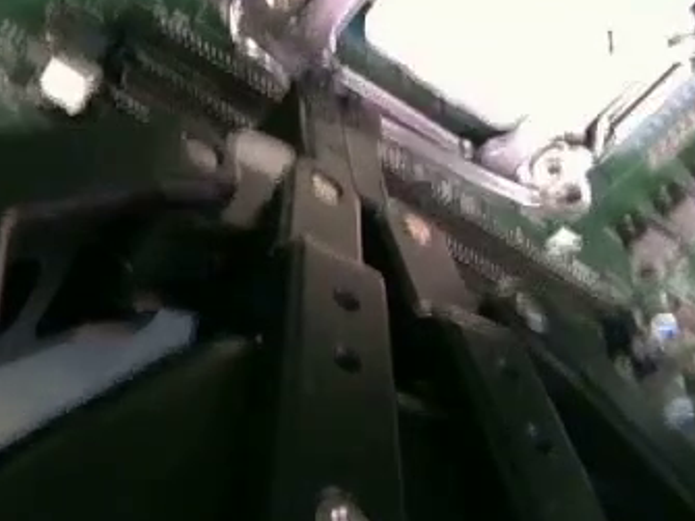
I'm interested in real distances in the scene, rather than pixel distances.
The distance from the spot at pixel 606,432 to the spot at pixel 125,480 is 2.4 inches.
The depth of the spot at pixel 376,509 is 2.7 inches.
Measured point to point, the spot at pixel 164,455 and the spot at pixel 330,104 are 3.6 inches apart.
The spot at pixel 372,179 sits 5.2 inches from the camera.
